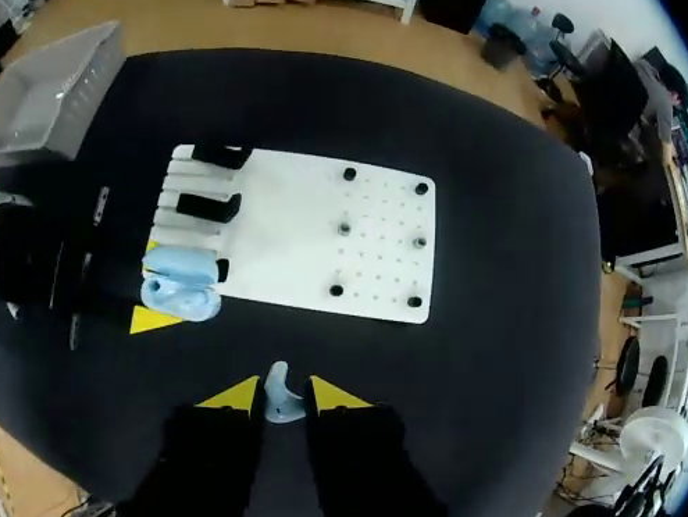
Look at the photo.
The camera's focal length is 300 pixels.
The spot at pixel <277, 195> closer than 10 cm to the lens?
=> No
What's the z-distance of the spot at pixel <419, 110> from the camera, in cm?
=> 34.2 cm
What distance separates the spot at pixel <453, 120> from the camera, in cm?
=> 35.0 cm
